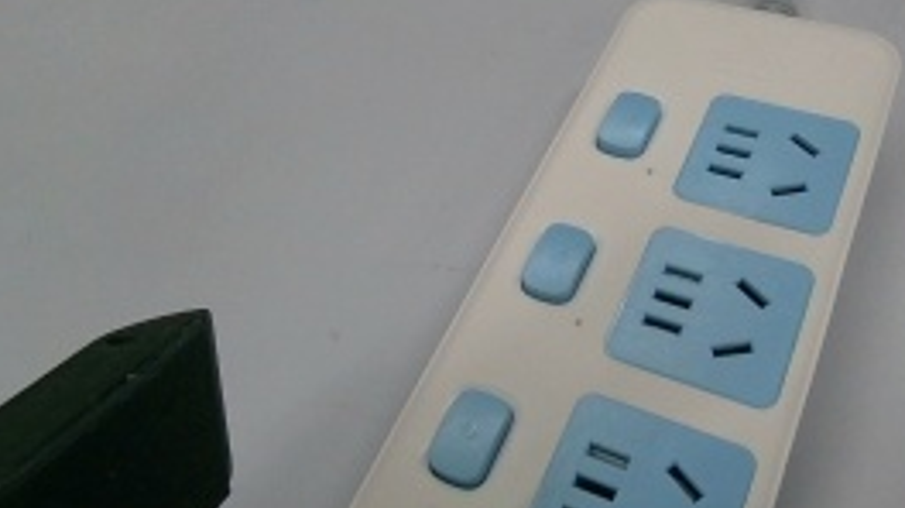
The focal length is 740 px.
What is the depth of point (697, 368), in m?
0.143
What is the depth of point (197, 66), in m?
0.249
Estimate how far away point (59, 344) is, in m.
0.197
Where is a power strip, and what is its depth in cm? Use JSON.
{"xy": [629, 379], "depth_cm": 14.3}
